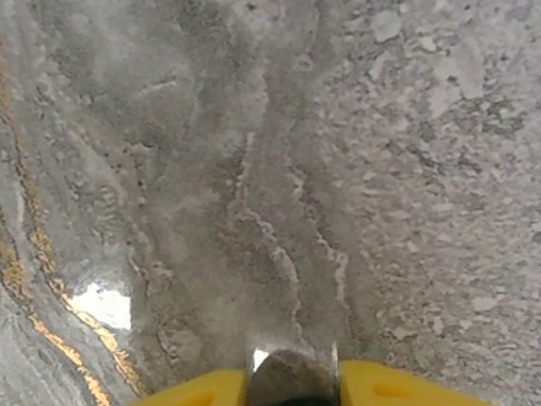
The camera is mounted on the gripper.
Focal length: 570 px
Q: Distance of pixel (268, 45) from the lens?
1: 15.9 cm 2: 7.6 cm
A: 2
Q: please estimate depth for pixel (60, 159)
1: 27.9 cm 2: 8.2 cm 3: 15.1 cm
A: 2
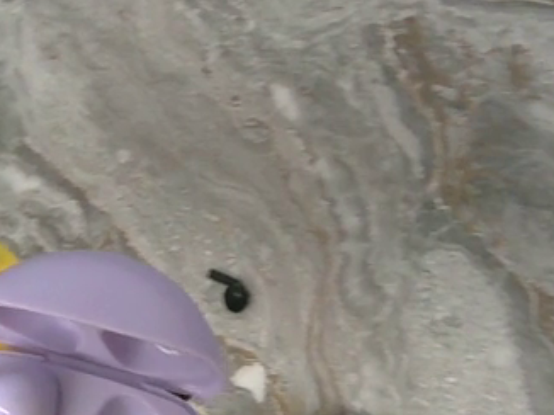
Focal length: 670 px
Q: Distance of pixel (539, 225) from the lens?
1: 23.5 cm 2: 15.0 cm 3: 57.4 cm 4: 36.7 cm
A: 4
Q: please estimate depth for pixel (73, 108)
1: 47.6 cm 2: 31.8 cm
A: 1
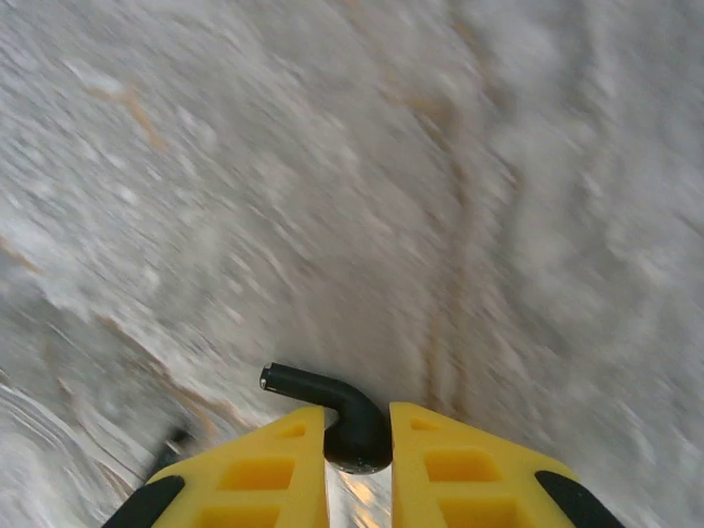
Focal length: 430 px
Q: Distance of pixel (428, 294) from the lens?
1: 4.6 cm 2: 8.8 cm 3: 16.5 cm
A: 2
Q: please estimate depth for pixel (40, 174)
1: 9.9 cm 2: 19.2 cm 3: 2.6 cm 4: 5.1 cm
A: 1
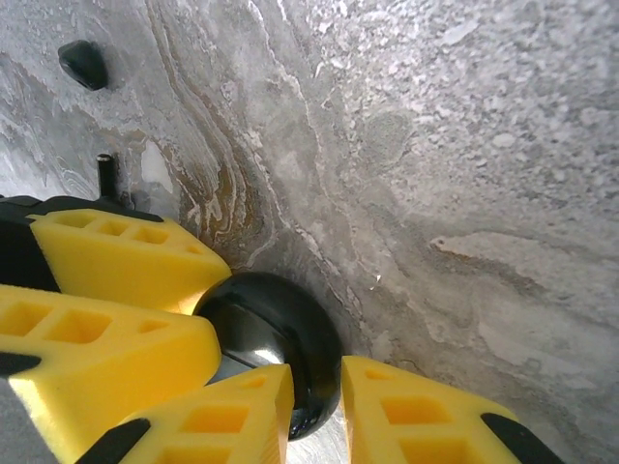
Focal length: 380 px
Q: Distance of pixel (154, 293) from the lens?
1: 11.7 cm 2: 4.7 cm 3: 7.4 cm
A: 1
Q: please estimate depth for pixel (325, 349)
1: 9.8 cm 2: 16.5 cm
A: 1
